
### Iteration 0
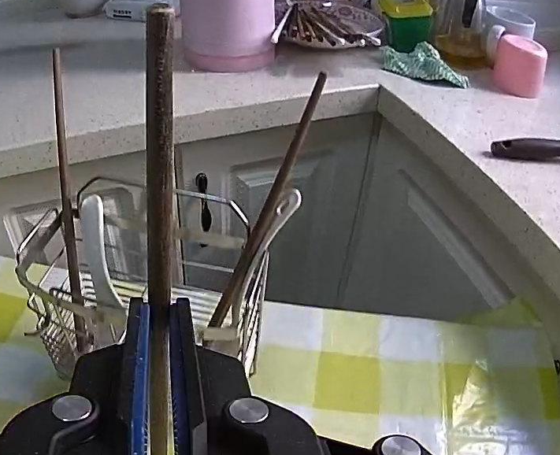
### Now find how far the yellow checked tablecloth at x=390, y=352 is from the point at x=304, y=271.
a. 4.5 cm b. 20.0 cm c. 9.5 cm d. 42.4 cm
d.

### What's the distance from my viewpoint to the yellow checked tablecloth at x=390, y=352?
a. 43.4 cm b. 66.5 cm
a.

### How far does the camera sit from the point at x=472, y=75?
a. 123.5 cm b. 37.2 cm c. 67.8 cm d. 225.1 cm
c.

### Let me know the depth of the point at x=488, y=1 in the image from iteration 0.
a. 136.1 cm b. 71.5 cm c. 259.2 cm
b.


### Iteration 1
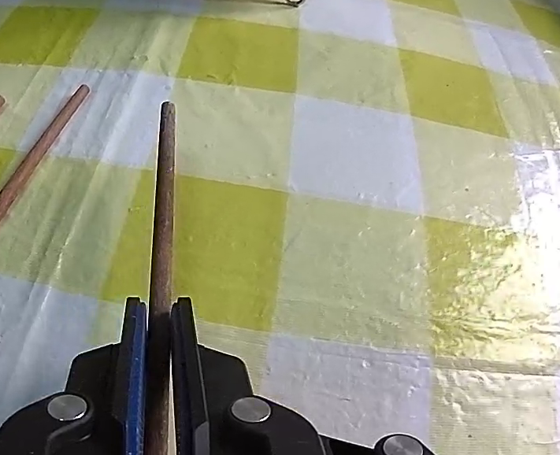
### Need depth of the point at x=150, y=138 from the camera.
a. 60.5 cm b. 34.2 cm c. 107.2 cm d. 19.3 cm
d.

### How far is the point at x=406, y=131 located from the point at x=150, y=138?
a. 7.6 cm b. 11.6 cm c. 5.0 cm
b.

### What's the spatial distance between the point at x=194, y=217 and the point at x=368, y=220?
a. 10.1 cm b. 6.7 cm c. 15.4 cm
b.

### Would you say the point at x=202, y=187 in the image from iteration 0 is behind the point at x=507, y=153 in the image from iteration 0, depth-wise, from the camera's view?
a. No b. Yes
b.

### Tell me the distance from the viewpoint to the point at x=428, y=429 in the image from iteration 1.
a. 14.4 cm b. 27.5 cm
a.

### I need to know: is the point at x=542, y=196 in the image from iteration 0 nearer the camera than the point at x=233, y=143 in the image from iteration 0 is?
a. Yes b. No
a.

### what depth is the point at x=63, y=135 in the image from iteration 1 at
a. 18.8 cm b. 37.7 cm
a.

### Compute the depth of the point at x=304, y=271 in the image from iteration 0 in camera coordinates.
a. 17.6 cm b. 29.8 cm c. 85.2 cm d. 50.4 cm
c.

